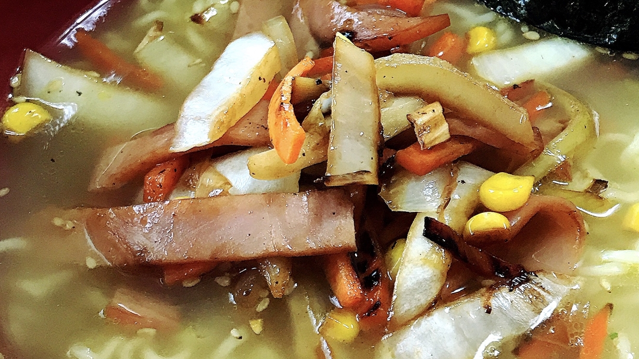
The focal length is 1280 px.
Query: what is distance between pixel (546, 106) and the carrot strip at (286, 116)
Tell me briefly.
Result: Between pixel (546, 106) and the carrot strip at (286, 116), the distance is 6.0 cm.
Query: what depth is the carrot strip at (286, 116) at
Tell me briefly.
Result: The distance from the camera to the carrot strip at (286, 116) is 21.3 cm.
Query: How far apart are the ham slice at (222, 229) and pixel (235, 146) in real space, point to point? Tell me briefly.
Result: The direct distance between the ham slice at (222, 229) and pixel (235, 146) works out to 2.0 cm.
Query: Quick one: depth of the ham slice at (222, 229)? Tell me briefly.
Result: The camera sees the ham slice at (222, 229) at a depth of 21.7 cm.
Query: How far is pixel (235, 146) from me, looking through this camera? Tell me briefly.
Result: The camera is separated from pixel (235, 146) by 23.1 cm.
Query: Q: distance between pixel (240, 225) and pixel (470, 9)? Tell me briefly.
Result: The actual distance between pixel (240, 225) and pixel (470, 9) is close to 8.5 cm.
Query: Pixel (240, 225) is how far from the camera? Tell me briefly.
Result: Pixel (240, 225) has a depth from the camera of 21.7 cm.
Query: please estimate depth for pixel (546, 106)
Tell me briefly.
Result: Pixel (546, 106) has a depth from the camera of 24.8 cm.
